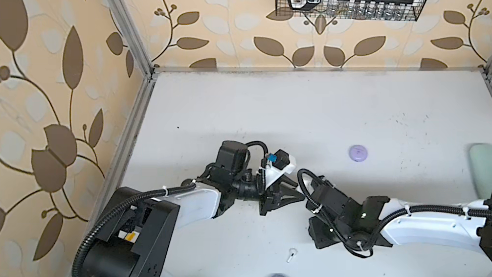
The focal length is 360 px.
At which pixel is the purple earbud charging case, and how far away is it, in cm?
(357, 153), 100.3 cm
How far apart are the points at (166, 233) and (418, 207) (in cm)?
37.3
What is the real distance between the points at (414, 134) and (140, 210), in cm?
79.4
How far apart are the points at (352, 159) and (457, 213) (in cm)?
49.3
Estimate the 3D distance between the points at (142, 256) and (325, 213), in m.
0.330
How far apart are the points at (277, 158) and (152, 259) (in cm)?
33.8
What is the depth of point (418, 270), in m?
0.847
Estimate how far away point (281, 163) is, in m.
0.749
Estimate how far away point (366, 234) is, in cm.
62.0
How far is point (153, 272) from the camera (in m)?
0.472
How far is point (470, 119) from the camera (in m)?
1.099
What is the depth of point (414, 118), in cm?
110.1
